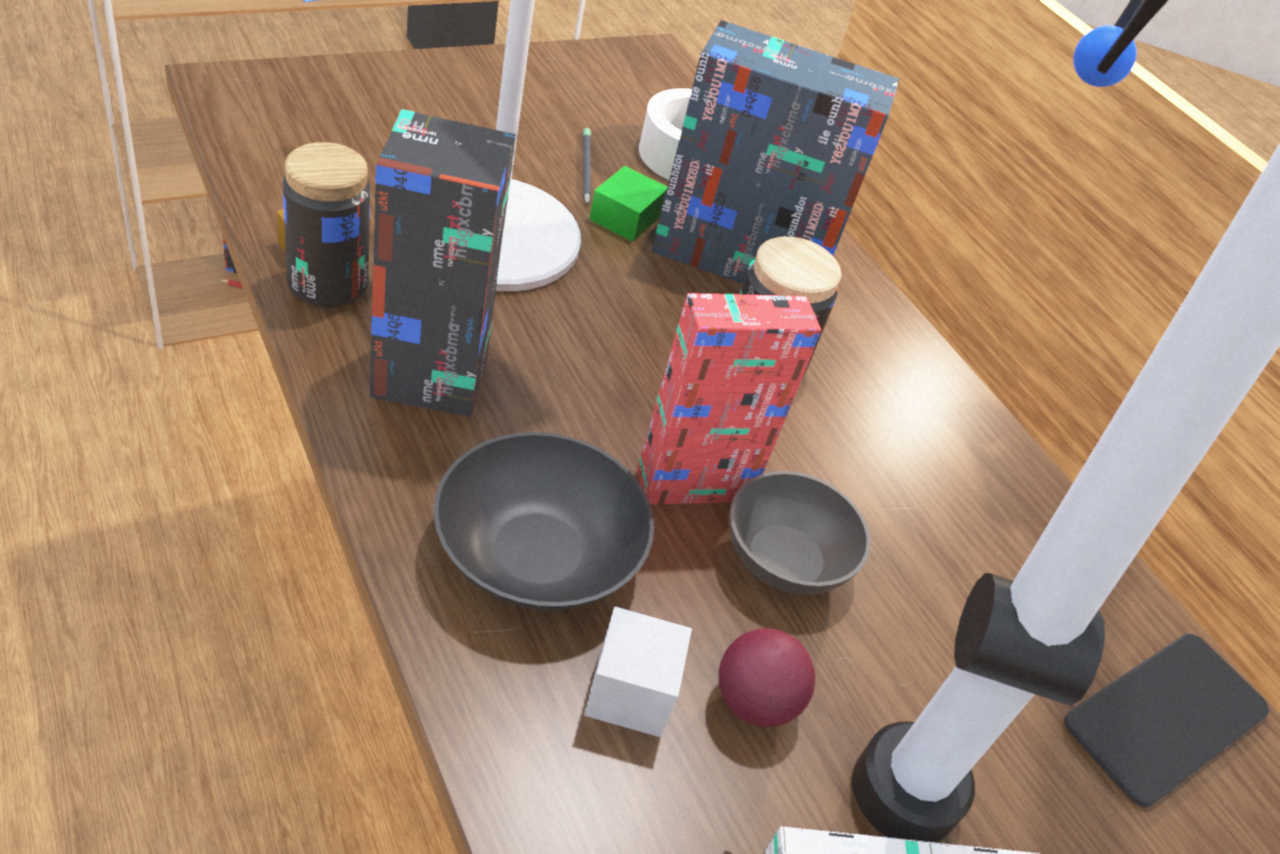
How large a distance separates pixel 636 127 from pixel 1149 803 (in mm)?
812

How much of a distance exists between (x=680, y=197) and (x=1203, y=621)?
72.8 cm

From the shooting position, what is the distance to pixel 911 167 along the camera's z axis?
4.776 feet

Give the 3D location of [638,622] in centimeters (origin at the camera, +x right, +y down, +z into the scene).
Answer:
(-0.1, 12.3, 70.9)

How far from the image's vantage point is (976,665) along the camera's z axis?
0.572 meters

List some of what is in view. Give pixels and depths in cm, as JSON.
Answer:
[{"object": "pen", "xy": [587, 165], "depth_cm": 112.7}, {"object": "phone", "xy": [1165, 718], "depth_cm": 79.0}]

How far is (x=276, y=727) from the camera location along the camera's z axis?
147.6 centimetres

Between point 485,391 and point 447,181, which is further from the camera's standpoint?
point 485,391

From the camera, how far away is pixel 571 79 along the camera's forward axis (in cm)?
125.1

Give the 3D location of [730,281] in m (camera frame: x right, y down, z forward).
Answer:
(0.085, -0.137, 1.053)

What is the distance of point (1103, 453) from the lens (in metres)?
0.511

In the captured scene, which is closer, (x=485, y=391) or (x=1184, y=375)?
(x=1184, y=375)

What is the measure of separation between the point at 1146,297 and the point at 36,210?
74.31 inches

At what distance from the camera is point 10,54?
238.5 centimetres

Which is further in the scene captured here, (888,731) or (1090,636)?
(888,731)

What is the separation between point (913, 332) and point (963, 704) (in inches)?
19.95

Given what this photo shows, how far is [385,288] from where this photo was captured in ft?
2.581

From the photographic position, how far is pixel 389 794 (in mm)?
1443
